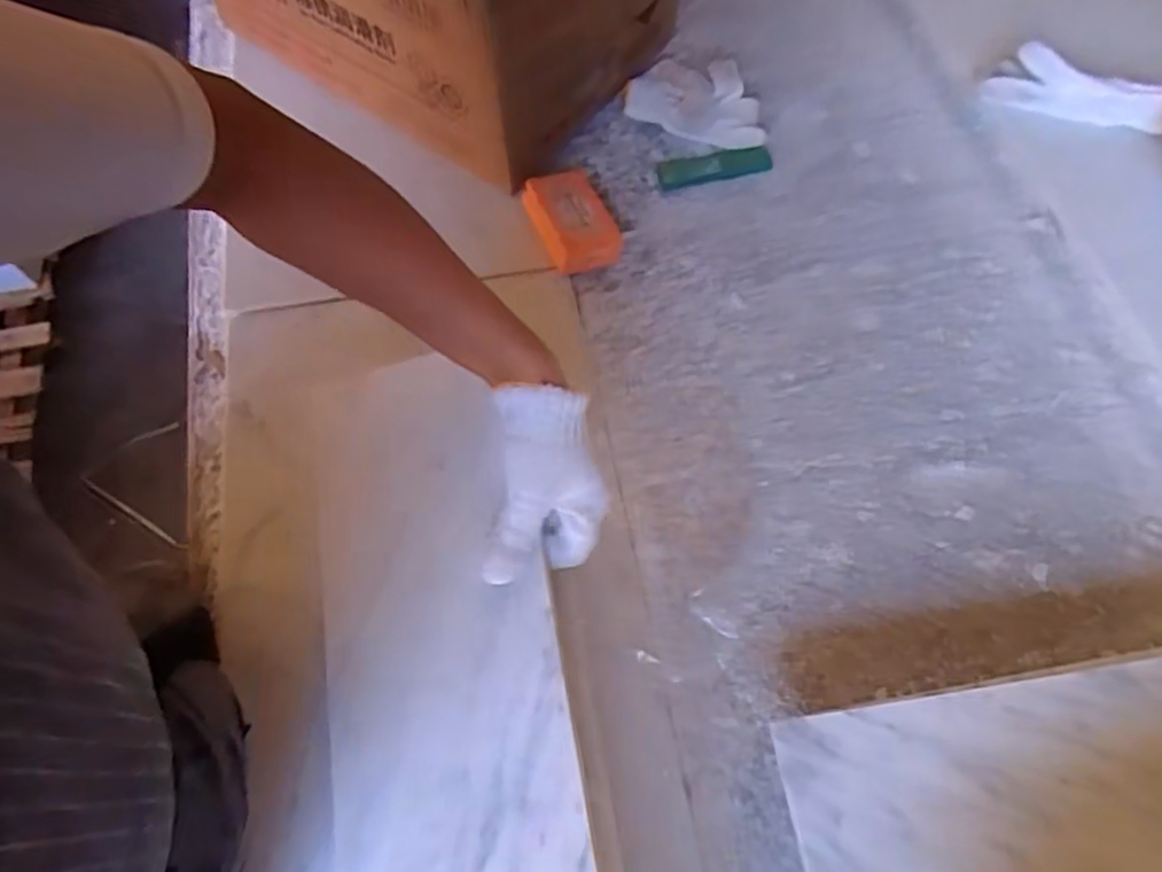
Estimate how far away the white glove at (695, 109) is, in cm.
76.6
